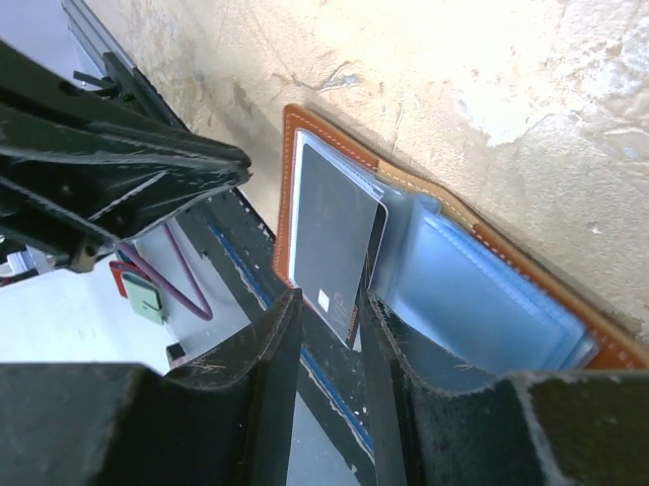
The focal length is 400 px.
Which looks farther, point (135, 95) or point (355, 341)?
point (135, 95)

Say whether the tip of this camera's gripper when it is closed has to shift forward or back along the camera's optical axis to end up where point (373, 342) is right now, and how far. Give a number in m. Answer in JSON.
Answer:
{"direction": "back", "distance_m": 0.051}

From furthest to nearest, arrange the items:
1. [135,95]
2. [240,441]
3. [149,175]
[135,95]
[149,175]
[240,441]

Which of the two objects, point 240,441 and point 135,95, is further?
point 135,95

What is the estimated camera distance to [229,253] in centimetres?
32.4

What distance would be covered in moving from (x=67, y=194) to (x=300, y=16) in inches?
5.17

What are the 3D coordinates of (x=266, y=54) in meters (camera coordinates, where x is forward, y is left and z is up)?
(0.192, 0.032, 0.095)

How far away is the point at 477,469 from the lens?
40 millimetres

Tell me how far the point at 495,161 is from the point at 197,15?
0.209m

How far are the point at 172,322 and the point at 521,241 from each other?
27.12 inches

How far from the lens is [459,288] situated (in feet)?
0.427

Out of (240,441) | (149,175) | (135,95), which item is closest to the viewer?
(240,441)

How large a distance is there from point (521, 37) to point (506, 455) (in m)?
0.102

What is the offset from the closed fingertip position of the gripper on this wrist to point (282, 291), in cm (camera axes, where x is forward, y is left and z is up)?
(12.3, 3.3, -1.1)

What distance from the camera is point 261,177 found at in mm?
244

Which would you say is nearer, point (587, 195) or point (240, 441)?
point (240, 441)

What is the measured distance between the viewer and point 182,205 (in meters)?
0.199

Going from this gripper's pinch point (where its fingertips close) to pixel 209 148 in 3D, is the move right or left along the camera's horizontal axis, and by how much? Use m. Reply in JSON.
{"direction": "left", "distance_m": 0.055}

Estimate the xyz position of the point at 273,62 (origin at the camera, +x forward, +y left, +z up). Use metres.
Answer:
(0.190, 0.028, 0.090)

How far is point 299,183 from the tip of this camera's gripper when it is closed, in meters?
0.065

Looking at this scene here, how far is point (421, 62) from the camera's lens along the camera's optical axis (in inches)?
4.91

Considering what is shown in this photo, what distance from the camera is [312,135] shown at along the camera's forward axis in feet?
0.564

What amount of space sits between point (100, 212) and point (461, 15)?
6.83 inches

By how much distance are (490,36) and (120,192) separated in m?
0.167

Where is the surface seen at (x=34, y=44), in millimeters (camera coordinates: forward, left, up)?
(533, 402, 278)

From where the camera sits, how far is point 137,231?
204 mm

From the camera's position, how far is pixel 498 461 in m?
0.035
